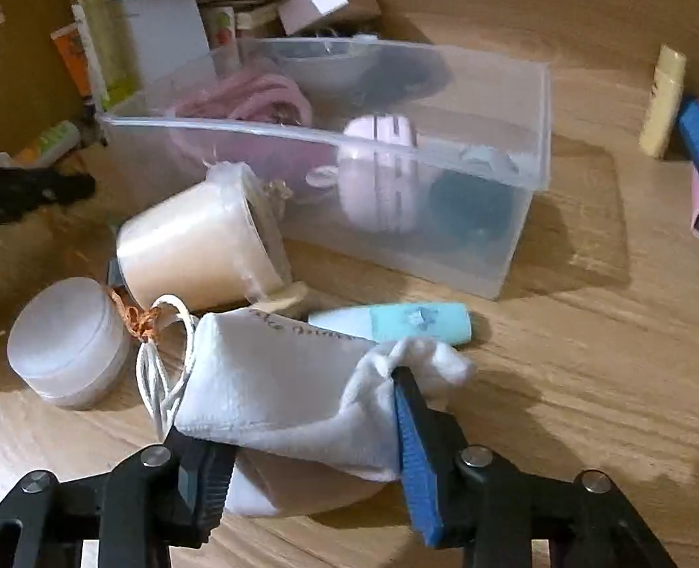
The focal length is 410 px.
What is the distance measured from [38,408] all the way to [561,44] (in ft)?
1.563

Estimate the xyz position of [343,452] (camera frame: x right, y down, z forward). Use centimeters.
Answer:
(-0.1, 4.0, 9.3)

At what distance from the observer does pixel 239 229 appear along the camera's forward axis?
0.154 metres

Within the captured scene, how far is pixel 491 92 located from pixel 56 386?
31.6 centimetres

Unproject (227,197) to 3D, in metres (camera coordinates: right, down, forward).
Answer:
(-0.048, -0.034, 0.155)

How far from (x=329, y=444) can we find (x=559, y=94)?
38.4 cm

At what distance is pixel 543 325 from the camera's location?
0.182 meters

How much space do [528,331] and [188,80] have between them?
0.926ft

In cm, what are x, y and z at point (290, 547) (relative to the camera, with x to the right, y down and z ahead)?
(-1.9, 9.4, 12.3)

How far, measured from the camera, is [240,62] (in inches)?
12.06

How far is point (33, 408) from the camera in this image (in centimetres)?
15.9

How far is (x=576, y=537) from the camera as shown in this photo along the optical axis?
57 mm

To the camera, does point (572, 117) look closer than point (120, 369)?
No

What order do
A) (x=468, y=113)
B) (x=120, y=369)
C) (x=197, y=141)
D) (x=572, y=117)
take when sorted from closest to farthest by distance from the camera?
(x=120, y=369), (x=197, y=141), (x=468, y=113), (x=572, y=117)

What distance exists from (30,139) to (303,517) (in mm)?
504

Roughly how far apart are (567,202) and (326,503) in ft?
0.773

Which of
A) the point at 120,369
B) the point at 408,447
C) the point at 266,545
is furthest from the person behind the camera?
the point at 120,369

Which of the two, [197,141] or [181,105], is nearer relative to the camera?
[197,141]

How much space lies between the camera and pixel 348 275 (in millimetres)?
212

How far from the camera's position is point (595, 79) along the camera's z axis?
299 mm

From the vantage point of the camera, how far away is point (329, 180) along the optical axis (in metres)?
0.183

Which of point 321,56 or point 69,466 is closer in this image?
point 69,466

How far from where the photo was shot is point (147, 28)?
321 mm
